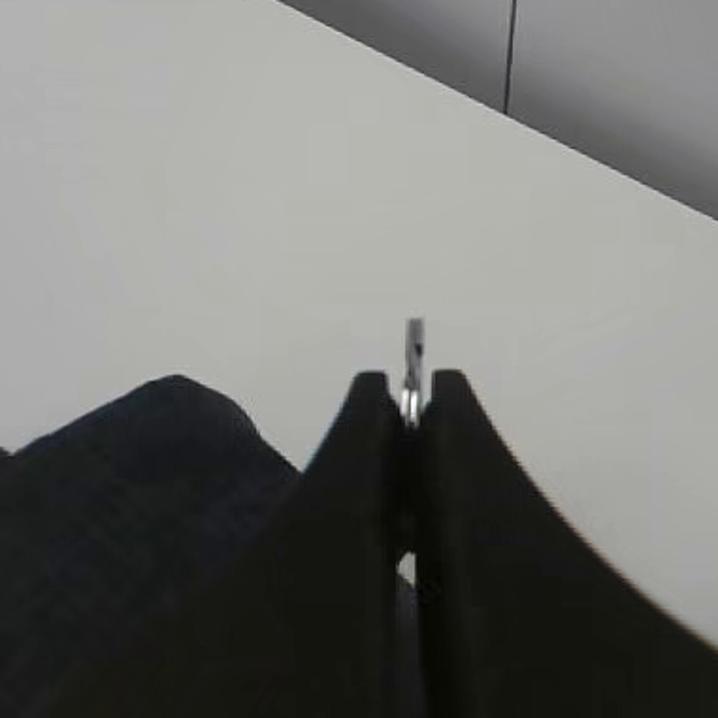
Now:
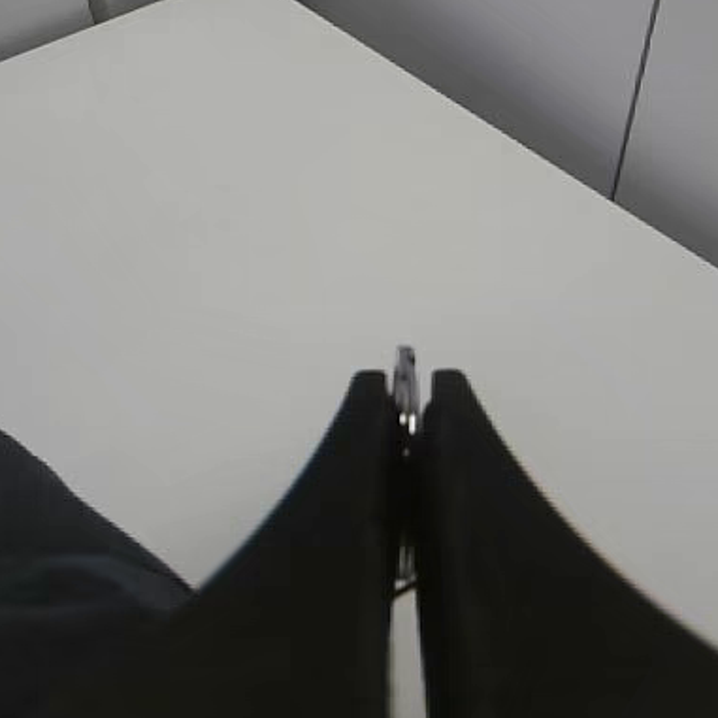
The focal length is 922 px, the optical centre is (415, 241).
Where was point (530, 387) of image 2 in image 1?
[434, 305]
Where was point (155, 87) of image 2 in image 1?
[15, 46]
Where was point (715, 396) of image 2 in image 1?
[615, 291]
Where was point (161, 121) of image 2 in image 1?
[25, 81]
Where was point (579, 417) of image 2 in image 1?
[485, 328]
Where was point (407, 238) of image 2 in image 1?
[298, 172]
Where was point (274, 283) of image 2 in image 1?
[162, 234]
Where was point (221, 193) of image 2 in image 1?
[97, 148]
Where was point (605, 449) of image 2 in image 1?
[513, 356]
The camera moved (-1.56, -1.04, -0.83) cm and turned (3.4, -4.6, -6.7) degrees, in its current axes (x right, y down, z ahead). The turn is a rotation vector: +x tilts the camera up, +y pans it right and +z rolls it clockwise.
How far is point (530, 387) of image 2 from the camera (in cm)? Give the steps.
Same point in image 1: (434, 305)
Lens distortion: small
Without the rotation = (434, 305) rotated by (-3.4, 4.6, 6.7) degrees = (498, 367)
Shift in x = 498 - 530 = -32 px
Pixels from centre = 498 - 415 = 83 px
Depth = (focal length * move right - pixels from centre * move ahead) / shift = (922 * (-1.56) - 83 * (-0.83)) / (-32) = (-1438.32 - (-68.89)) / (-32) = -1369.43 / (-32) = 42.8 cm
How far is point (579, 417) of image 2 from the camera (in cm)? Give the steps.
Same point in image 1: (485, 328)
Lens distortion: small
Without the rotation = (485, 328) rotated by (-3.4, 4.6, 6.7) degrees = (547, 397)
Shift in x = 547 - 579 = -32 px
Pixels from centre = 547 - 415 = 132 px
Depth = (focal length * move right - pixels from centre * move ahead) / shift = (922 * (-1.56) - 132 * (-0.83)) / (-32) = (-1438.32 - (-109.56)) / (-32) = -1328.76 / (-32) = 41.5 cm
